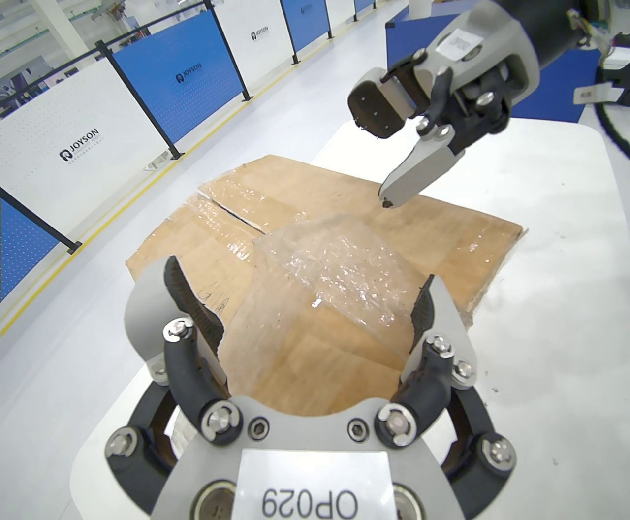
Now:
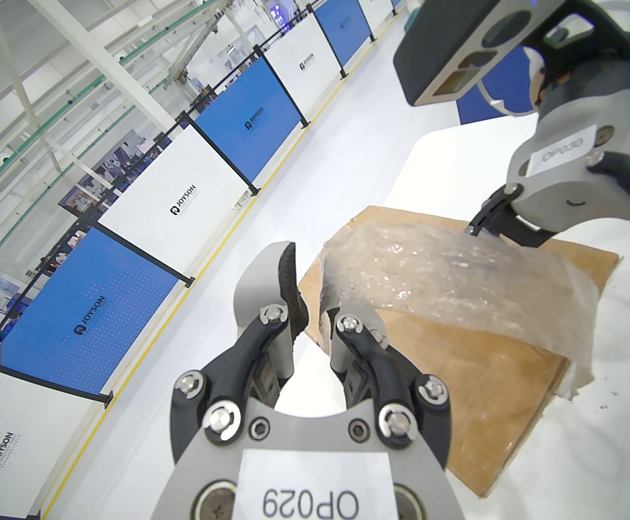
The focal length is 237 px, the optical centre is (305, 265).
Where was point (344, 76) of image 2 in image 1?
[296, 62]
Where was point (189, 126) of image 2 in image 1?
[104, 59]
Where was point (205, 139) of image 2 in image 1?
[123, 79]
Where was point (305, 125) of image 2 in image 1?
[246, 98]
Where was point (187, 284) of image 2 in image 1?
[70, 250]
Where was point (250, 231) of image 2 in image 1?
[163, 198]
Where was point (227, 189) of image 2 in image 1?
[141, 144]
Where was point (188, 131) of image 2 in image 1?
[101, 64]
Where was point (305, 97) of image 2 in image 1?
[252, 69]
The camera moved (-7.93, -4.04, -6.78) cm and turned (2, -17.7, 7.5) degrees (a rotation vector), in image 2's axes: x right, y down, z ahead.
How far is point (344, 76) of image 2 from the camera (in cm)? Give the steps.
In image 1: (296, 62)
Lens distortion: too large to triangulate
Depth by eye ≈ 387.8 cm
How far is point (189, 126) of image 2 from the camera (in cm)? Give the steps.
In image 1: (104, 59)
Lens distortion: too large to triangulate
Depth by eye ≈ 249.4 cm
